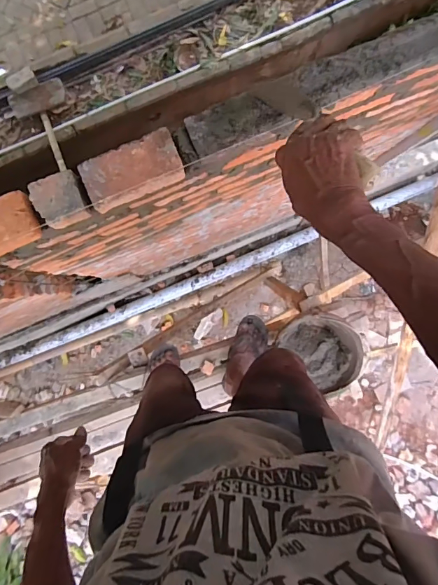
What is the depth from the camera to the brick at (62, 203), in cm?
65.7
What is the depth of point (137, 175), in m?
0.642
